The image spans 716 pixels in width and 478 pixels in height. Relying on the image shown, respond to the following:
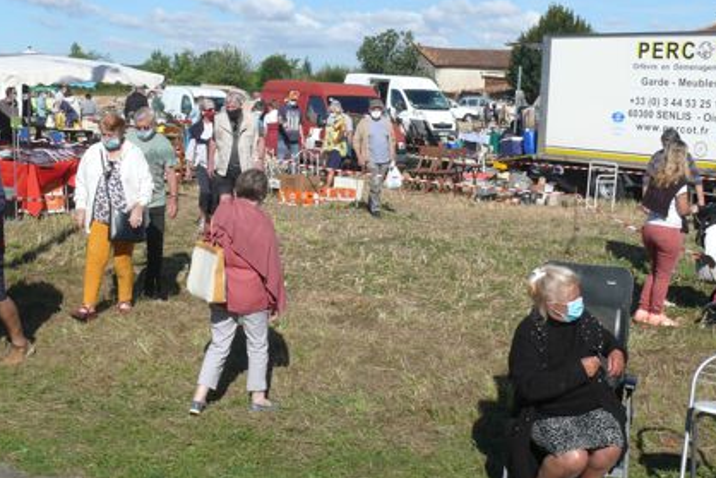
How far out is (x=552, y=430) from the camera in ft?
17.9

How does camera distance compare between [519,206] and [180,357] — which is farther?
[519,206]

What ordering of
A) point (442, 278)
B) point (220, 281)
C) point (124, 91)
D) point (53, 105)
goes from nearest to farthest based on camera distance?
point (220, 281)
point (442, 278)
point (53, 105)
point (124, 91)

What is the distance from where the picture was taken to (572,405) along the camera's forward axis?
5451 mm

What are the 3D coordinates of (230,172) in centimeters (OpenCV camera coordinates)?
(-135, -71, 1127)

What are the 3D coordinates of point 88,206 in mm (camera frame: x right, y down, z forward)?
(-2245, -270, 8808)

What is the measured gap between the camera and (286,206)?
17197mm

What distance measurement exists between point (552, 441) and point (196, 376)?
3127mm

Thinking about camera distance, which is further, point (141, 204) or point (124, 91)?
point (124, 91)

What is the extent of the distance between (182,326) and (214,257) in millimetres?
2465

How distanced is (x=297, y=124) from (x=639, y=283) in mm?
13558

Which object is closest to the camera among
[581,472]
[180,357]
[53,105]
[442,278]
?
[581,472]

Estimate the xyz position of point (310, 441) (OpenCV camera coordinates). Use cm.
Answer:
(-28, 122, 647)

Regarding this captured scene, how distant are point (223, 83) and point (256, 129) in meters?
57.3

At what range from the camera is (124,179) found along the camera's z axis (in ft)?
28.7

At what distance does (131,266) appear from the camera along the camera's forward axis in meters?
9.26

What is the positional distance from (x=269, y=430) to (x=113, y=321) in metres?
2.86

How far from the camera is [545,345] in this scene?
18.2 feet

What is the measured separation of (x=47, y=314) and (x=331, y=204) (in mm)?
8608

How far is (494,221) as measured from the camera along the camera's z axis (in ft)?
53.4

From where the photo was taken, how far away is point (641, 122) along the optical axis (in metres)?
20.0

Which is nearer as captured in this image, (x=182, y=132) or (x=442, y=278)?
(x=442, y=278)

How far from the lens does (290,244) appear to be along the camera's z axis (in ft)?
42.1
